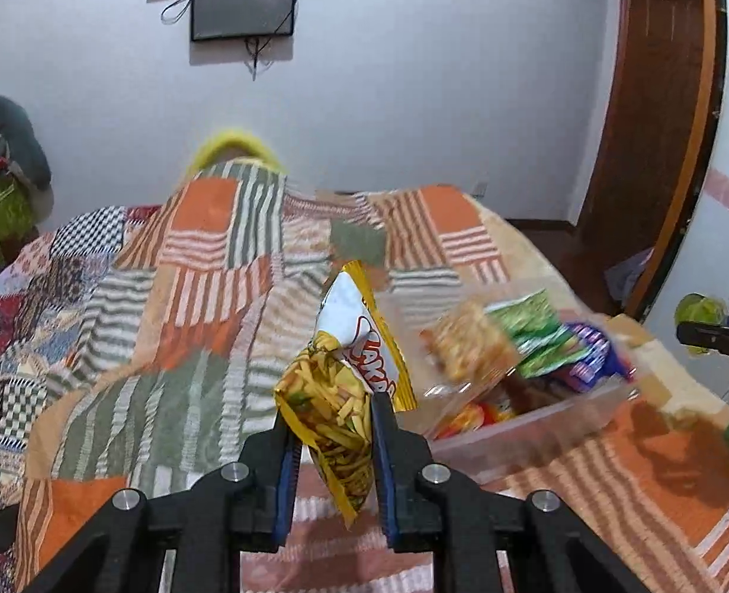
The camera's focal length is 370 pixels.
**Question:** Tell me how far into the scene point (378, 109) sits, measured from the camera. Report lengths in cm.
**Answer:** 148.9 cm

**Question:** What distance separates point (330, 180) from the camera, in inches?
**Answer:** 64.3 in

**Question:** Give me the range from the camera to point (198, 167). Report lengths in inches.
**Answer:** 53.6 in

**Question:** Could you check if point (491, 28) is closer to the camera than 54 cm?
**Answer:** No

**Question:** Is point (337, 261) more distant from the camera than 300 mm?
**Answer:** Yes

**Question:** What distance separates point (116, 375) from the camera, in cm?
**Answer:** 33.5 cm

